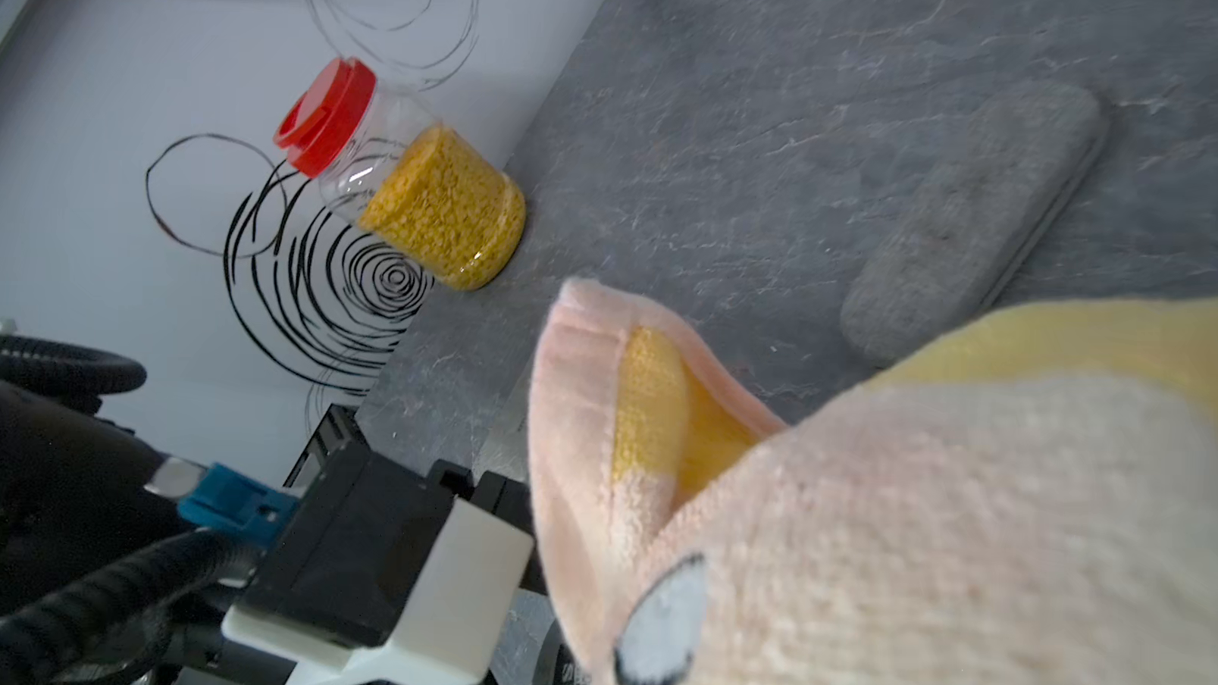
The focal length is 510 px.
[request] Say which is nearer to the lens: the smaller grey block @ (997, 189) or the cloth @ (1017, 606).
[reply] the cloth
